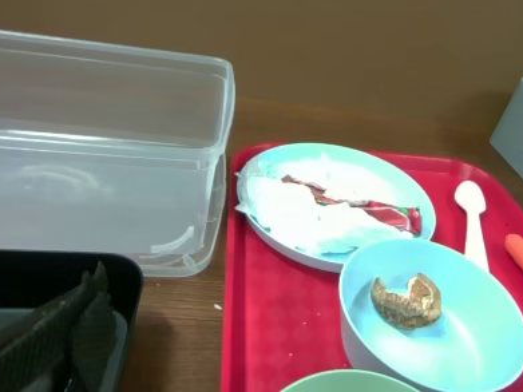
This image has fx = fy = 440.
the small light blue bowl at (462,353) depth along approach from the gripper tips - 13 centimetres
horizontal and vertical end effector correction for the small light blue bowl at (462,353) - 10 centimetres to the right / 18 centimetres down
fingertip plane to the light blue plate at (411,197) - 30 centimetres
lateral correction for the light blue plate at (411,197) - Right
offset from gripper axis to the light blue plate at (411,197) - 9 centimetres to the right / 16 centimetres down
